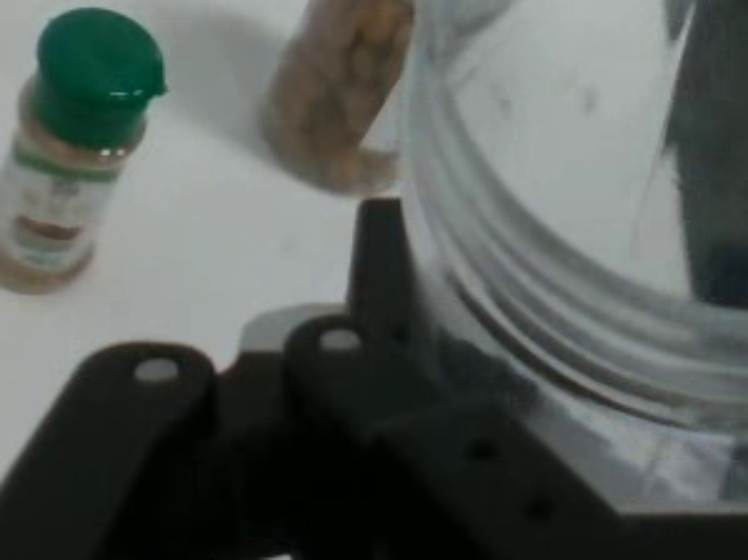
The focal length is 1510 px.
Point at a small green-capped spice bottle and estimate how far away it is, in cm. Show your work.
Position in the image: (93, 88)
Edge pixels: (15, 134), (119, 169)
Size in the image = sqrt((119 - 15)**2 + (169 - 134)**2) = 110 px
Actual size ~ 3.2 cm
Depth = focal length * actual size / size in the image = 1510 * 3.2 / 110 = 43.9 cm
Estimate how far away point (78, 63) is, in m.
0.42
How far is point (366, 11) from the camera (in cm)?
50.9
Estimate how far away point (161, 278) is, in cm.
51.0
